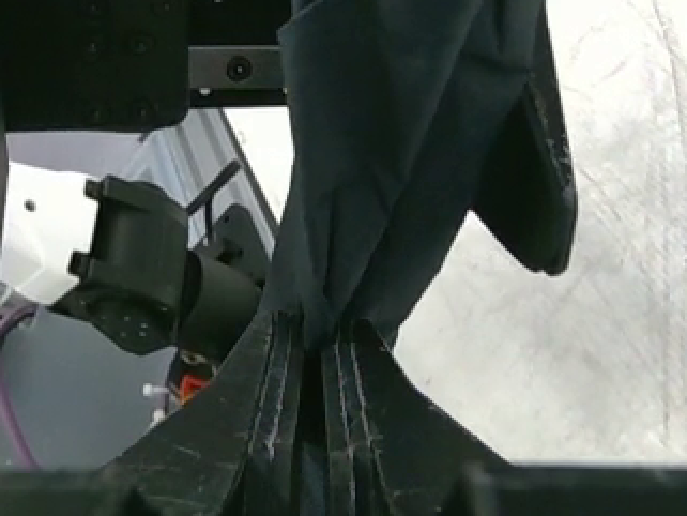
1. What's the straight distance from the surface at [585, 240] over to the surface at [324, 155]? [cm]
33.1
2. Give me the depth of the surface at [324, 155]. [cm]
10.9
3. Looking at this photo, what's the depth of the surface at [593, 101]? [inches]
17.4
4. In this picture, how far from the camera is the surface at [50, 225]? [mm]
449
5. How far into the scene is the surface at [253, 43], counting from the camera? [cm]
18.9
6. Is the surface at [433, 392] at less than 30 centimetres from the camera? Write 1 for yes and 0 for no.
0
